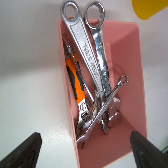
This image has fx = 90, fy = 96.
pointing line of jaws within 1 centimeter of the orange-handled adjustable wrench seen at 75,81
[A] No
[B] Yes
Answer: A
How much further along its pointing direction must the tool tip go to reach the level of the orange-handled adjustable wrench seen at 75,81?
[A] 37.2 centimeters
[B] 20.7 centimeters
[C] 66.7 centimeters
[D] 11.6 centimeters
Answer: D
